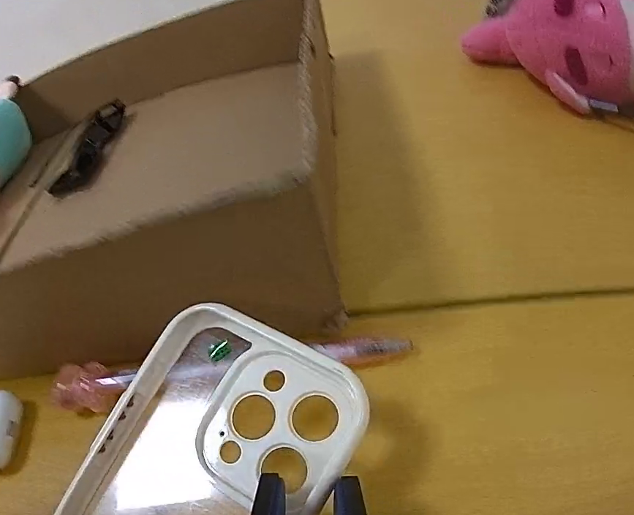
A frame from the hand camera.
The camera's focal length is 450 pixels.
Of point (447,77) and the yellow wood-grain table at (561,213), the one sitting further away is point (447,77).
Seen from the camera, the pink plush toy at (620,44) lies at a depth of 23.9 centimetres.
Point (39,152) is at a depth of 42.8 centimetres.
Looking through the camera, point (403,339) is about 17.1 centimetres away.
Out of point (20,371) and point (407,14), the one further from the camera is point (407,14).
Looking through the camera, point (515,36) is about 31.3 centimetres away.
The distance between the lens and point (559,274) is 18.7 centimetres.
